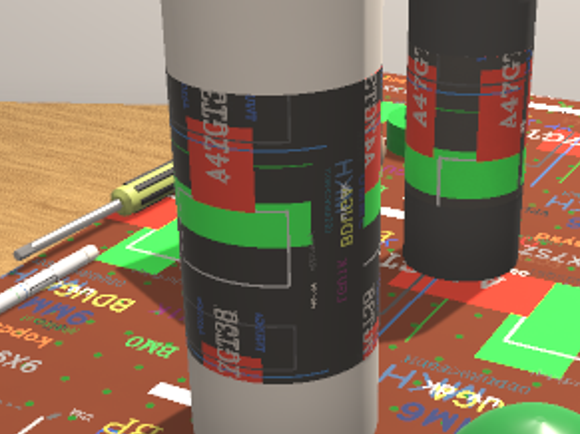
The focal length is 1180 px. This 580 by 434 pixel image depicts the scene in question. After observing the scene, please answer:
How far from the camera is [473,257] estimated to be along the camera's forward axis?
0.58 metres

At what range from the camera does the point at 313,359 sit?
42.8 centimetres

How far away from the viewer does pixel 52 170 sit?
278.2 centimetres

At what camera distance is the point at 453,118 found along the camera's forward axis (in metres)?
0.56

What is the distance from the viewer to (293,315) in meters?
0.42

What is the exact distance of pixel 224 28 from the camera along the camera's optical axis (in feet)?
1.25

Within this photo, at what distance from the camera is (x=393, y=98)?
85.6 cm

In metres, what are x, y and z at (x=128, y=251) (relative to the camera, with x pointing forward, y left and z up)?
(0.631, 0.086, -0.019)

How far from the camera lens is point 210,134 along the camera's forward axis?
0.40 metres

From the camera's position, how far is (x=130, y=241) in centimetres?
64.2
